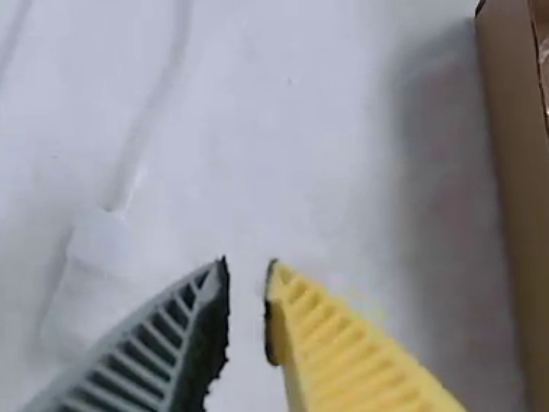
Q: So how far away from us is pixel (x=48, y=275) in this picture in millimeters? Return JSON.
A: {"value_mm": 212}
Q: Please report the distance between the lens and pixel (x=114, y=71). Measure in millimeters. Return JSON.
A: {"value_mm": 227}
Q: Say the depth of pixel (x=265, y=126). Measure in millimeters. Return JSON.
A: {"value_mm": 223}
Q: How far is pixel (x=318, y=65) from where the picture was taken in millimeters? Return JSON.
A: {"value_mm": 228}
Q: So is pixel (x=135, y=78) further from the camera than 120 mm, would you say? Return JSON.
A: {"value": true}
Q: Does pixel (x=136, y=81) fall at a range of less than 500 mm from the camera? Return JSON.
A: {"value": true}
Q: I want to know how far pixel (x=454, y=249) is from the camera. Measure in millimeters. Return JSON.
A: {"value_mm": 213}
